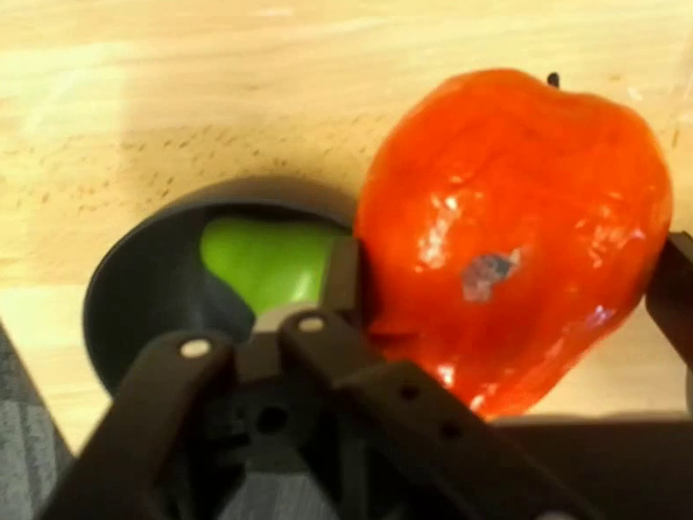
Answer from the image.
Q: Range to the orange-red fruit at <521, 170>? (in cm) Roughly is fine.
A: 13
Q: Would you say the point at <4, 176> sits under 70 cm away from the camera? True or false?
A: True
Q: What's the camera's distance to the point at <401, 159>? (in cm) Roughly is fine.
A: 14
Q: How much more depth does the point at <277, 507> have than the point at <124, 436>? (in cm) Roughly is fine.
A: 155
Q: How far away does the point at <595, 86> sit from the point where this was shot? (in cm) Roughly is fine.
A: 28
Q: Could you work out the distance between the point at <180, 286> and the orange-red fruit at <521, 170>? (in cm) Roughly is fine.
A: 26
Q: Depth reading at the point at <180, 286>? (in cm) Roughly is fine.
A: 36
